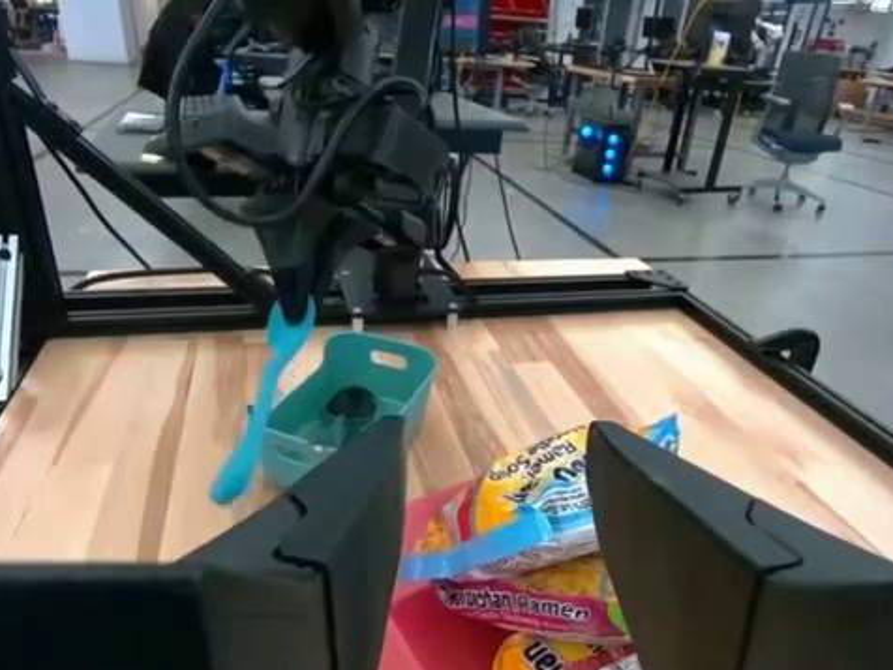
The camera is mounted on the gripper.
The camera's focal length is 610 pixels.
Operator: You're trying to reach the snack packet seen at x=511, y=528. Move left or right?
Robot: right
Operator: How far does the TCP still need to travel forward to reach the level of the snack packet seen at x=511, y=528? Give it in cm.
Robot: 12.9
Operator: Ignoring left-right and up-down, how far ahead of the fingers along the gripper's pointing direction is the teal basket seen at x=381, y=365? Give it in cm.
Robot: 39.6
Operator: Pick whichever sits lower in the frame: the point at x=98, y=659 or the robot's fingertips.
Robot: the point at x=98, y=659
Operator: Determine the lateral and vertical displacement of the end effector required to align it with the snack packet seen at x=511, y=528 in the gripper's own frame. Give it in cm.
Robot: 1.9 to the right and 11.7 down
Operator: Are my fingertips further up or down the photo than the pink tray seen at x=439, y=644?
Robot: up
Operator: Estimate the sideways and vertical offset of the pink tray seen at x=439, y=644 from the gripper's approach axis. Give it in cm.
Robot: 1.3 to the left and 22.0 down
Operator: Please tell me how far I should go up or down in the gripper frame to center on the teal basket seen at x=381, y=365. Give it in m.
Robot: 0.150 down
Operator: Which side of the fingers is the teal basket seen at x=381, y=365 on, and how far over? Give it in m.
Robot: 0.065 to the left
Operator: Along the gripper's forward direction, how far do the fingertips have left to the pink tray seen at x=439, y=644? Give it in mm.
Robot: 162
